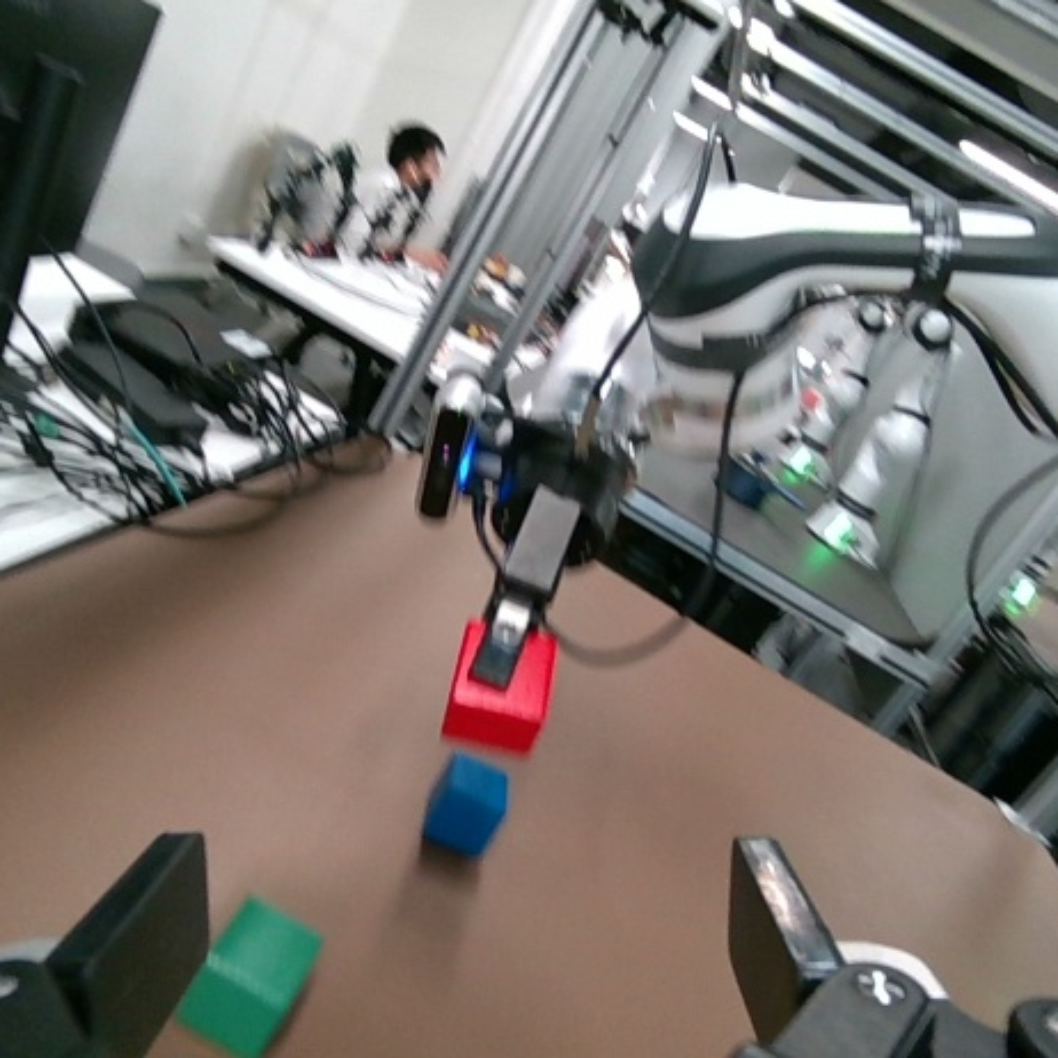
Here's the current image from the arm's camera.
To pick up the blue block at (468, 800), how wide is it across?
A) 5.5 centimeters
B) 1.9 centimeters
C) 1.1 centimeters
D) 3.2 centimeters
A) 5.5 centimeters
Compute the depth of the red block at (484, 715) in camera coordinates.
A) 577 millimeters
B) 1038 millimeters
A) 577 millimeters
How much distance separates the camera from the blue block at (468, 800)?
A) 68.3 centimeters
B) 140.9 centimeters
A) 68.3 centimeters
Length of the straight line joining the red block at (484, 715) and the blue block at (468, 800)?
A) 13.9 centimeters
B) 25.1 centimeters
A) 13.9 centimeters
